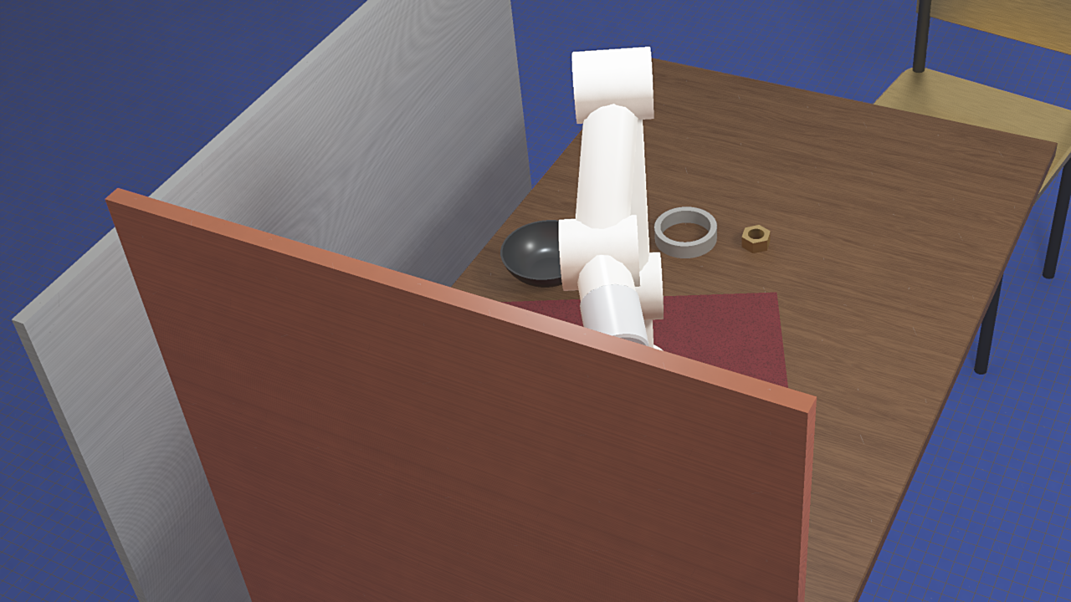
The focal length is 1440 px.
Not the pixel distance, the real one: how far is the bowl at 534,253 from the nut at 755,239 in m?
About 0.33 m.
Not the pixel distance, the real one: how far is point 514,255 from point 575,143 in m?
About 0.32 m.
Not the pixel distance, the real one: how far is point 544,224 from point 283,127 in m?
About 0.42 m.
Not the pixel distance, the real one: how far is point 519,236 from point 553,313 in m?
About 0.15 m.
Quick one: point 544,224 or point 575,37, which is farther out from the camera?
Point 575,37.
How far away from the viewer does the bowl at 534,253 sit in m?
About 2.19 m.
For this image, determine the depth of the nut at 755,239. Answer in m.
About 2.15 m.
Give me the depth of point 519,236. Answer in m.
About 2.18 m.
